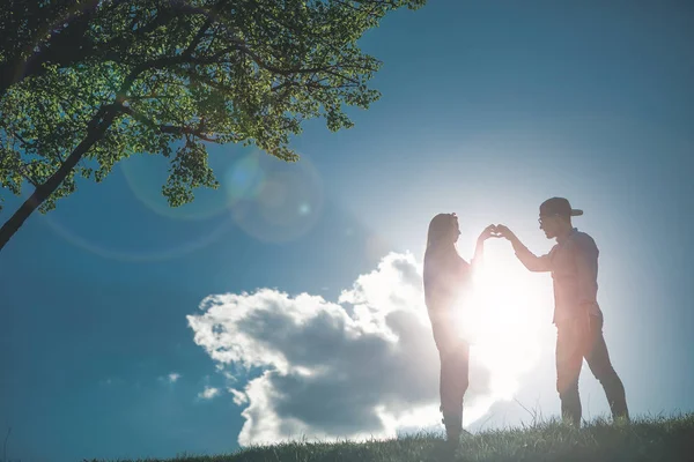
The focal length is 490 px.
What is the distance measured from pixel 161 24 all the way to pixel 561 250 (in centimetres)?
1208

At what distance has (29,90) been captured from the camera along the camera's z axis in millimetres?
16688

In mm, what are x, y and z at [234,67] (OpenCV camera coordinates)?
(-3445, -5000, 15086)

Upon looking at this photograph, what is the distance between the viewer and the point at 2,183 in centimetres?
1747

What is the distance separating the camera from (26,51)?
12633mm

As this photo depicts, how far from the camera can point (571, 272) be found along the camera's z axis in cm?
754

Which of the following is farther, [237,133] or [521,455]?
[237,133]

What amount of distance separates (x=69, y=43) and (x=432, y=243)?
11.8 meters

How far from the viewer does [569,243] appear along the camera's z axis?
7.59 metres

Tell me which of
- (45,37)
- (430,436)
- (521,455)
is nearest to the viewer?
(521,455)

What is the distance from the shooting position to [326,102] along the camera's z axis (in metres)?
17.0

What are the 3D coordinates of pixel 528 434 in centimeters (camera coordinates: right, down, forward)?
(247, 279, 674)

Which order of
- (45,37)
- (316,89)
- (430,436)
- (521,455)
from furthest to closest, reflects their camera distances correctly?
(316,89), (45,37), (430,436), (521,455)

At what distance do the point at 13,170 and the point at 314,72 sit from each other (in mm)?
11013

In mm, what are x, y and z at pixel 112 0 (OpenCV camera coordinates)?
(-6703, -6604, 14133)

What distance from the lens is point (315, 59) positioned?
15664 millimetres

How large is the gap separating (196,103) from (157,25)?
2.30 meters

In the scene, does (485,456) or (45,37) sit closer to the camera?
(485,456)

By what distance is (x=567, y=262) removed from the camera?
7.55m

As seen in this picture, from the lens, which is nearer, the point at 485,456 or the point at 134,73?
the point at 485,456

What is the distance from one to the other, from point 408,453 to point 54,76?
15.8 m

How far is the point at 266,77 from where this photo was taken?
1552 cm

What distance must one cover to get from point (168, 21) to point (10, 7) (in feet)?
12.2
